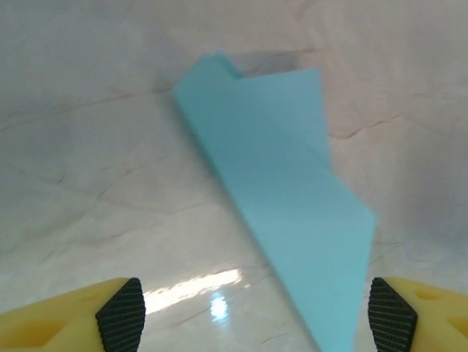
<question>I want to know how far the slim folded dart @ (284, 205) is from the camera. Measure in mm.</question>
<answer>181 millimeters</answer>
<question>Is the robot's tool lined up with the slim folded dart @ (284, 205), allowing 20 millimeters of error? Reply YES or NO.</question>
<answer>NO</answer>
